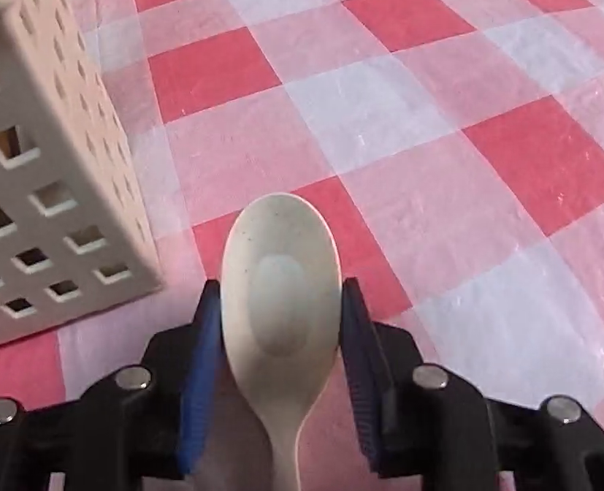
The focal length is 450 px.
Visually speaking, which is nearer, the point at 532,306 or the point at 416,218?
the point at 532,306

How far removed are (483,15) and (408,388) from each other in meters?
0.221

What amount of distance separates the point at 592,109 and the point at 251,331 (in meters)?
0.181

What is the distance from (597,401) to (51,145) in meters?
0.162

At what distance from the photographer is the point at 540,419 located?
0.235 ft

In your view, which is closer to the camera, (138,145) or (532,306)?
(532,306)

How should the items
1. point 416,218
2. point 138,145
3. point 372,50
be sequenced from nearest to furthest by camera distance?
point 416,218
point 138,145
point 372,50

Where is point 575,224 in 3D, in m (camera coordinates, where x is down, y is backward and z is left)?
(-0.004, -0.145, -0.101)

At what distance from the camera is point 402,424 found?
7.6cm

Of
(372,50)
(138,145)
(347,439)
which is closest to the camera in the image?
(347,439)

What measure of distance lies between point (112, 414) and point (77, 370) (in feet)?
0.232

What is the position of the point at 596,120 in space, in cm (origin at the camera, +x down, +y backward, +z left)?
(-5.2, -17.0, -13.7)

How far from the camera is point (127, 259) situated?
120mm

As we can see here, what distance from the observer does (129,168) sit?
0.512 ft

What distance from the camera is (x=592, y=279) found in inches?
5.26

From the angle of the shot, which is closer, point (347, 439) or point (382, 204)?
point (347, 439)

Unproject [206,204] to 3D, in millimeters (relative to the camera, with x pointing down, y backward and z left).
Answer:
(-14, -160, 35)

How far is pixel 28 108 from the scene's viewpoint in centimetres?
6.9

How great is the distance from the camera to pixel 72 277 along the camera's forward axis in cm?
11.5

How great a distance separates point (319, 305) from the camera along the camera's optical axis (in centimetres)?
12.1

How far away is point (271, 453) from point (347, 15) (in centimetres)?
21.1

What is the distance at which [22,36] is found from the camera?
59 mm

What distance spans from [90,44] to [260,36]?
105 millimetres
